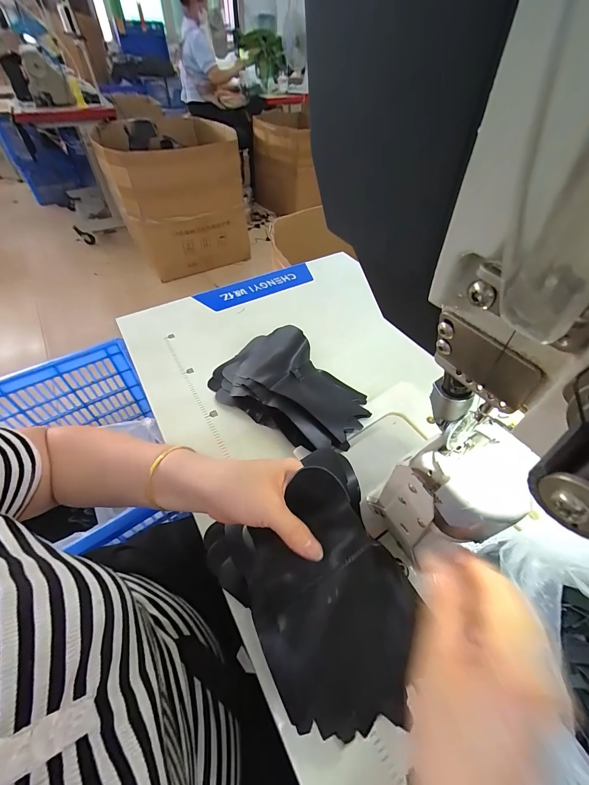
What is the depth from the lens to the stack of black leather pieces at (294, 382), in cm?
44.7
